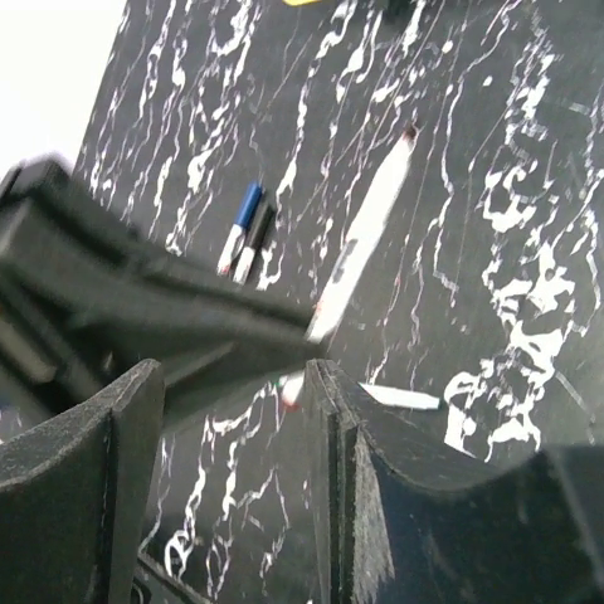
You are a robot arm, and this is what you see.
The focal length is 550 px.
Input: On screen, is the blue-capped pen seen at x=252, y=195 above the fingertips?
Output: yes
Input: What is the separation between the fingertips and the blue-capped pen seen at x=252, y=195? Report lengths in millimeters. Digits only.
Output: 345
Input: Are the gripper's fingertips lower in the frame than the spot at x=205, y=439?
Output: no
